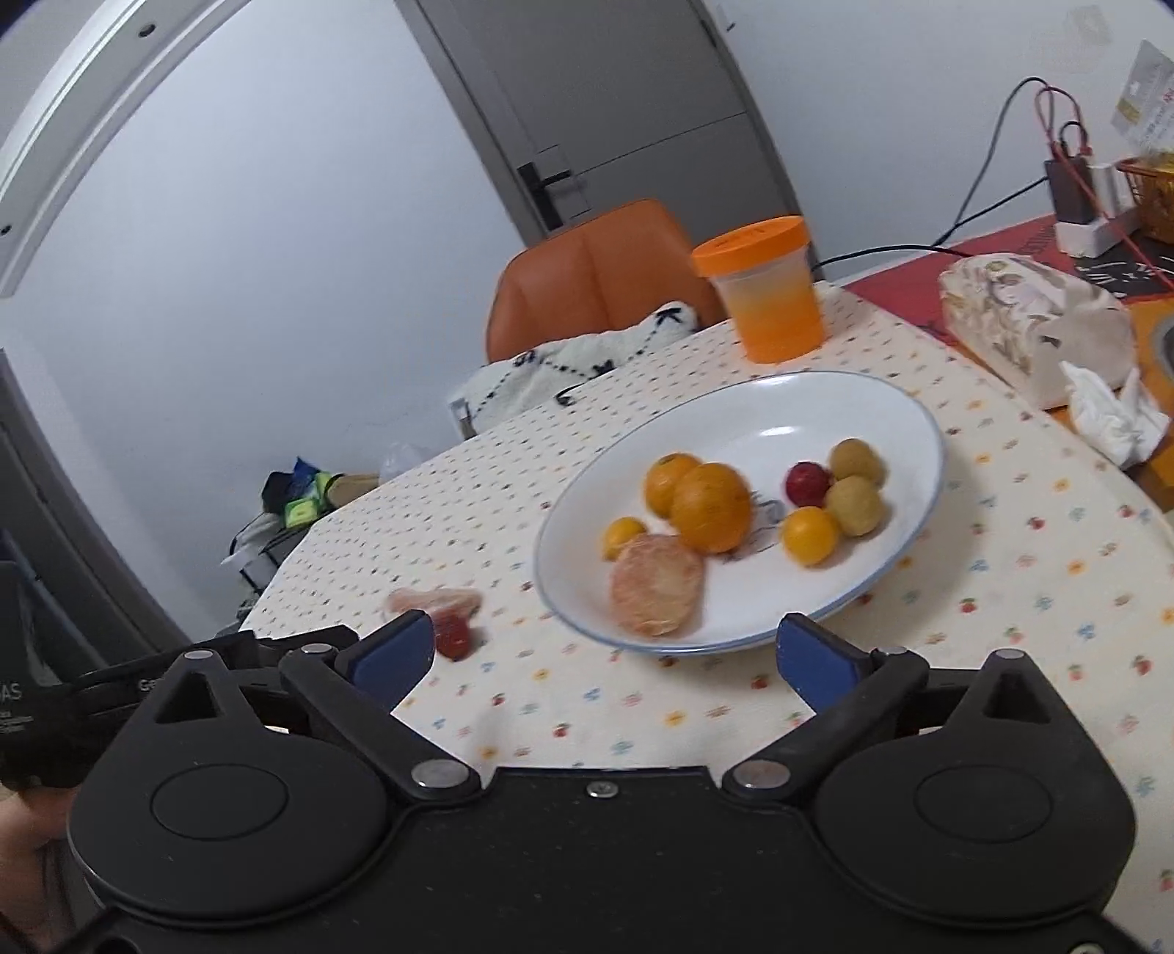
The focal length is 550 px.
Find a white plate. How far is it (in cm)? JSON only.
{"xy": [764, 425], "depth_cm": 32.1}
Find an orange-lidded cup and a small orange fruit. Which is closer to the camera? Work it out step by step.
Orange-lidded cup: pixel (756, 266), depth ~ 39.1 cm
Small orange fruit: pixel (711, 514), depth ~ 24.8 cm
Depths: 24.8 < 39.1
Answer: small orange fruit
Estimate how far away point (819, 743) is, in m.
0.062
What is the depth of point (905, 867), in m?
0.037
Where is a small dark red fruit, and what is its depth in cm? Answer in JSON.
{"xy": [808, 481], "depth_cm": 25.1}
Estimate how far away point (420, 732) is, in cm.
25.7
